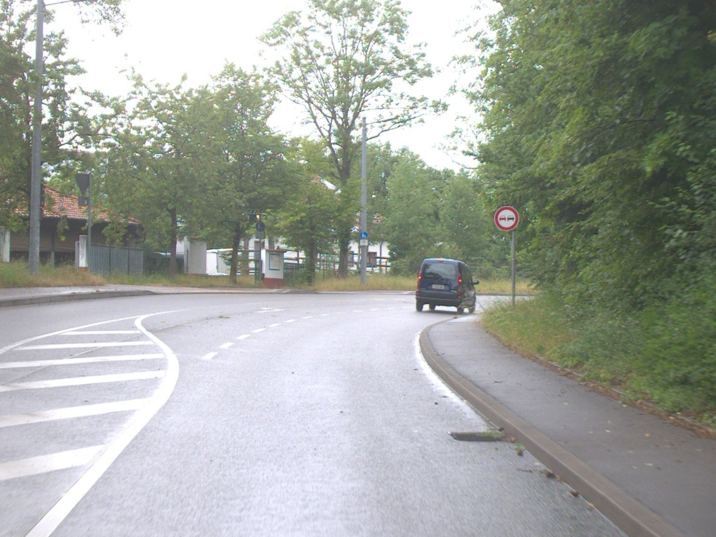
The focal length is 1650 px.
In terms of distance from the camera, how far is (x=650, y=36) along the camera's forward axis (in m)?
16.5

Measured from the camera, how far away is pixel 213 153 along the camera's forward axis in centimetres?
6433

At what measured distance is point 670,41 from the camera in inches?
639

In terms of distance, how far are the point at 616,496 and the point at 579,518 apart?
0.33 meters

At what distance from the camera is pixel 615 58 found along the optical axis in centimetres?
1630

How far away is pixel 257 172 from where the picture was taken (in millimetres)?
70746

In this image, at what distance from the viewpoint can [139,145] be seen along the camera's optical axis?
2035 inches

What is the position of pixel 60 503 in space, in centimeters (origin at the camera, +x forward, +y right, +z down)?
(982, -177, 139)

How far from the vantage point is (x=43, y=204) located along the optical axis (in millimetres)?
53701

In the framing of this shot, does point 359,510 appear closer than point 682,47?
Yes

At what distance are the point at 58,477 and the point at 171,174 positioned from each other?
52.1m

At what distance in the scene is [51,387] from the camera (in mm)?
17331

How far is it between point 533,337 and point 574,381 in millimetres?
7489

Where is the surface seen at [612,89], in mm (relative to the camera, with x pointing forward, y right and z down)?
(16927, 2600, -1823)

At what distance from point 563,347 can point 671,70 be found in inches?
214

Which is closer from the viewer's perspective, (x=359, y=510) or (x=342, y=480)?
(x=359, y=510)

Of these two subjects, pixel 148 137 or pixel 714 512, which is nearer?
pixel 714 512

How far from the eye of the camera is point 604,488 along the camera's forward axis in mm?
10260

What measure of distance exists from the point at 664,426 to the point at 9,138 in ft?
108

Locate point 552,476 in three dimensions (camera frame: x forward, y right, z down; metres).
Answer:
(11.56, 1.36, 1.44)

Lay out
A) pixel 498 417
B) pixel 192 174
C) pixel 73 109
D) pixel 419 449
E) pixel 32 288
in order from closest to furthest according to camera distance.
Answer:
1. pixel 419 449
2. pixel 498 417
3. pixel 32 288
4. pixel 73 109
5. pixel 192 174

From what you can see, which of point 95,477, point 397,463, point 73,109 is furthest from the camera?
point 73,109

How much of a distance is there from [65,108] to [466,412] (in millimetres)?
36068
